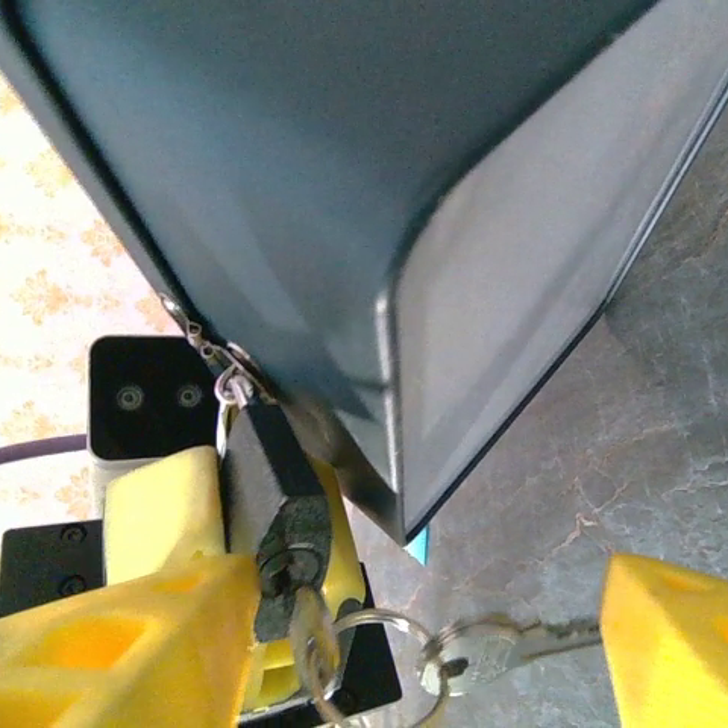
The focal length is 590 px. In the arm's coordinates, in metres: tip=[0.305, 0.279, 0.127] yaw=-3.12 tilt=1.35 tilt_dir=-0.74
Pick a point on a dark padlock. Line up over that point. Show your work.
Dark padlock: at (282, 486)
Going straight down, the gripper lands: right of the image
Gap right in the image ~ -0.004 m
Gap up in the image ~ 0.015 m
Image right, in the arm's axes = (cos(yaw), sin(yaw)) = (cos(-3.12), sin(-3.12)) = (-1.000, -0.022)
Image up, in the arm's axes = (-sin(yaw), cos(yaw)) = (0.022, -1.000)
Move = gap right * image right + gap up * image up = -0.004 * (-1.000, -0.022) + 0.015 * (0.022, -1.000) = (0.004, -0.015) m
New position = tip + move = (0.305, 0.279) + (0.004, -0.015) = (0.309, 0.264) m
Length of the move = sqrt(0.004**2 + (-0.015)**2) = 0.016 m
Lined up before the move (within 0.02 m)? 0.016 < 0.02, so yes
